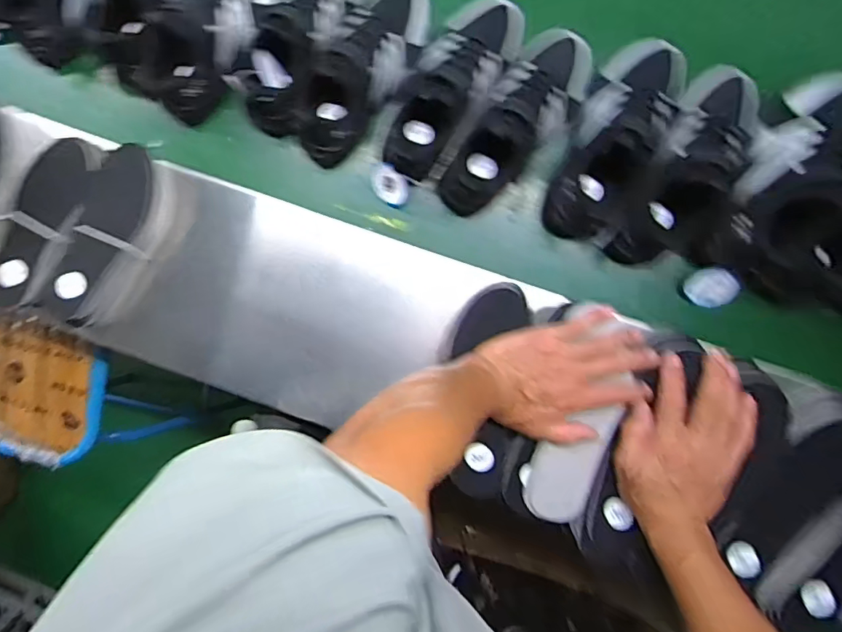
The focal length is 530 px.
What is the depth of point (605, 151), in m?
0.498
